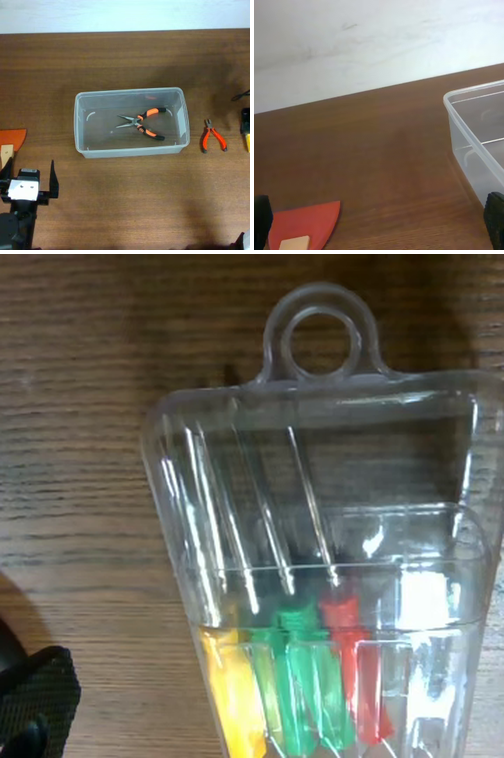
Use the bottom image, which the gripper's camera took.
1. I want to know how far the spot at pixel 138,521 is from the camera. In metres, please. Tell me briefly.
From where the picture was taken, the spot at pixel 138,521 is about 0.121 metres away.
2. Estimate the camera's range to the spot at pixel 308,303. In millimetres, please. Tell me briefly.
The distance from the camera to the spot at pixel 308,303 is 90 millimetres.
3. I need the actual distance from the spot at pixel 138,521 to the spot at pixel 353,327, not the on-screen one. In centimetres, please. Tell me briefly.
From the spot at pixel 138,521 to the spot at pixel 353,327 it is 7.1 centimetres.
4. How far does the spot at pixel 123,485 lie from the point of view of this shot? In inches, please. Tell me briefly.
The estimated depth of the spot at pixel 123,485 from the camera is 4.6 inches.
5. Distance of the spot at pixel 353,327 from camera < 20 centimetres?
Yes.
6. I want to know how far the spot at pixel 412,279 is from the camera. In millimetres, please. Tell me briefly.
The spot at pixel 412,279 is at a depth of 85 millimetres.
